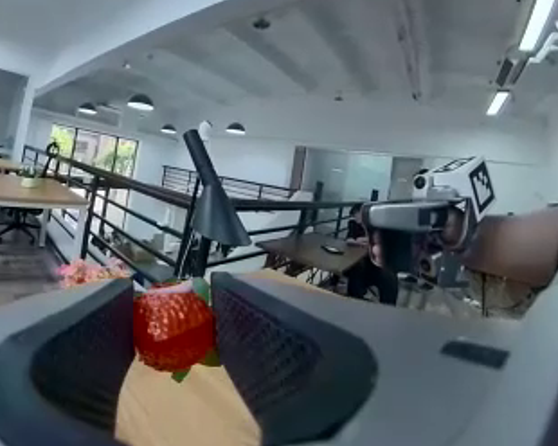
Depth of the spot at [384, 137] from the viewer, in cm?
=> Approximately 659.8 cm.
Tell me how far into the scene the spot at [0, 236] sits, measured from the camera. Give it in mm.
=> Roughly 1850 mm.
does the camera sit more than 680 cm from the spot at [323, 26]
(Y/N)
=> N
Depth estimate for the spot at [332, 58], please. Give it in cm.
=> Estimated at 480.7 cm.
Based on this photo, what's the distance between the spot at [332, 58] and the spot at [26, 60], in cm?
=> Estimated: 597.5 cm.
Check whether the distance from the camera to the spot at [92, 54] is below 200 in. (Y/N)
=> Y
